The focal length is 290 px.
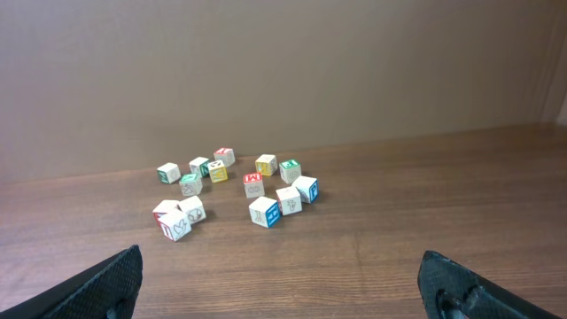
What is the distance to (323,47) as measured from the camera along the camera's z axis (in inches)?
21.44

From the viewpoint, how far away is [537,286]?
274mm

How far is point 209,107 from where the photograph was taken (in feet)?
1.978

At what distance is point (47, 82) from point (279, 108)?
480mm

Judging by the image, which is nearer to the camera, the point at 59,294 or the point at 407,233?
the point at 59,294

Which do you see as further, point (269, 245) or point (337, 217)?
point (337, 217)

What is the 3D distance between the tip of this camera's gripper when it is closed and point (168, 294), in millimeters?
289

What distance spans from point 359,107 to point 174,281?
0.460m

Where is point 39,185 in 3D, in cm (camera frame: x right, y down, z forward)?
(-55.5, 6.2, 65.3)

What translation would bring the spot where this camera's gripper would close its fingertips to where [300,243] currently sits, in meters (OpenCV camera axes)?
(0.026, 0.074, 0.276)

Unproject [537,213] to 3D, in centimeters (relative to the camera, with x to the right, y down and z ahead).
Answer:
(32.5, 7.0, 36.0)

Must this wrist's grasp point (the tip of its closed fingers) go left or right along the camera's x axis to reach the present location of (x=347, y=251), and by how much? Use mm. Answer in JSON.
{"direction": "right", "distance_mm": 81}

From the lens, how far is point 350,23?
1.721 ft

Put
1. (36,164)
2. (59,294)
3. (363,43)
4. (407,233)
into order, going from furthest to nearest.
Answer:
(36,164), (363,43), (407,233), (59,294)

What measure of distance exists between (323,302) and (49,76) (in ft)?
2.193

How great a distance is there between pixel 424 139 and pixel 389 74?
15.6cm

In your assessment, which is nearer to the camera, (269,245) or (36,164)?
(269,245)

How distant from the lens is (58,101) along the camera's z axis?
0.601 meters

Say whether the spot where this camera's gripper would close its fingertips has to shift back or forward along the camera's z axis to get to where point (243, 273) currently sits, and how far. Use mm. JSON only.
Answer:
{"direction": "forward", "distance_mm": 244}

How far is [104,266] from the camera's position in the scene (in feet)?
0.253

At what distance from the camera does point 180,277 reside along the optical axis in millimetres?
346

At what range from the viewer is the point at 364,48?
0.543 metres

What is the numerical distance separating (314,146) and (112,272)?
0.573 metres

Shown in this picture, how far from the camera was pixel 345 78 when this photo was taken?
56.9 centimetres

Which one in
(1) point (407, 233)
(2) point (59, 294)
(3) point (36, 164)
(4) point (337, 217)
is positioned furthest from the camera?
(3) point (36, 164)

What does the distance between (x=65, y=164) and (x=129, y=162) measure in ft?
0.511

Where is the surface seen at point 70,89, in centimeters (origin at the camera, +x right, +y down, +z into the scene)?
(-43.6, -14.4, 59.0)
